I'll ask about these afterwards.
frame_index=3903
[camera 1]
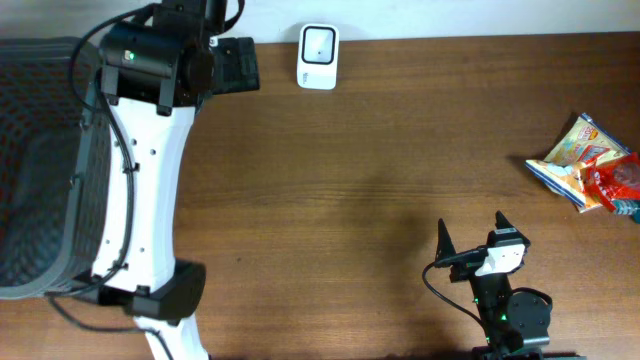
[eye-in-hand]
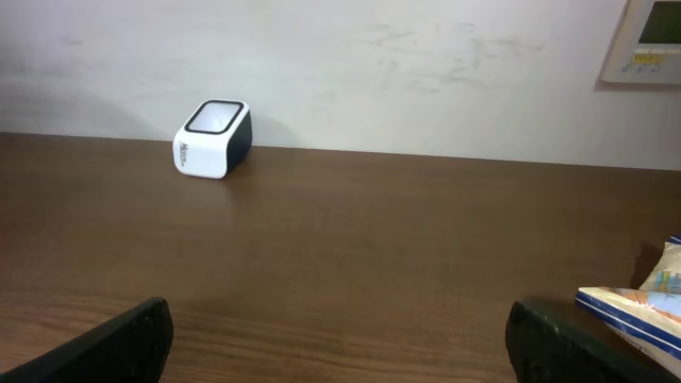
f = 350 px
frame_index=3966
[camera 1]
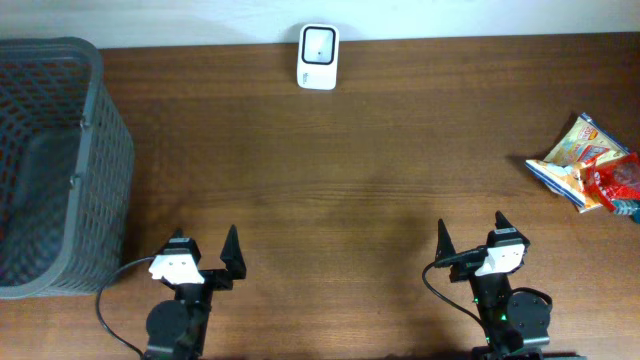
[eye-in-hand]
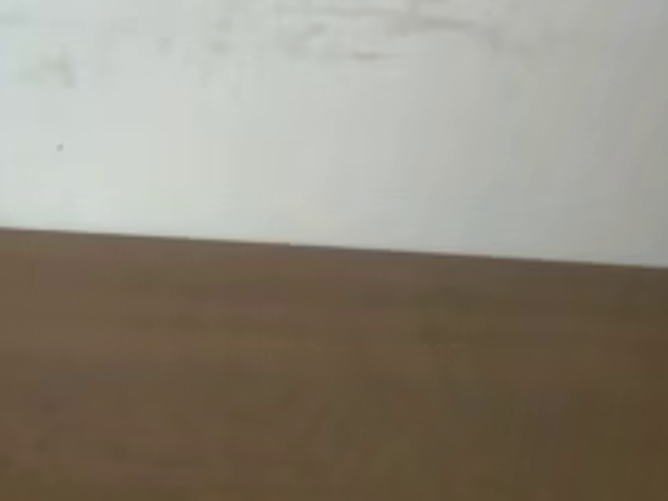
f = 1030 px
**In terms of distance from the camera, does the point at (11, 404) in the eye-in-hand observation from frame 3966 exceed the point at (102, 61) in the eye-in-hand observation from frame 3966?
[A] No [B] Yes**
[A]

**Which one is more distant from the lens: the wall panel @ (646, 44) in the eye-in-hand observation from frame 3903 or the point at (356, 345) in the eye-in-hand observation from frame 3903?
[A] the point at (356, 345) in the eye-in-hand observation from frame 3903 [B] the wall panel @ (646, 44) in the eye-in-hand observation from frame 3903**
[B]

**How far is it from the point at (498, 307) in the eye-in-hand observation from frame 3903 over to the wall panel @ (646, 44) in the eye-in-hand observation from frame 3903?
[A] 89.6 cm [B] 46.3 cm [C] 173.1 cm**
[B]

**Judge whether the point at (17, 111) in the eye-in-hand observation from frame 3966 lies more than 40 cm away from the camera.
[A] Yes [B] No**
[A]

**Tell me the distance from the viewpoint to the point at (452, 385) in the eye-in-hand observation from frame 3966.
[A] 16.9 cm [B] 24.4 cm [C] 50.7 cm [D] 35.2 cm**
[C]

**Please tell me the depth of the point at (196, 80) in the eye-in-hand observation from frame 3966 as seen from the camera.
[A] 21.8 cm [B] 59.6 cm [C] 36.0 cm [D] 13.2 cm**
[B]

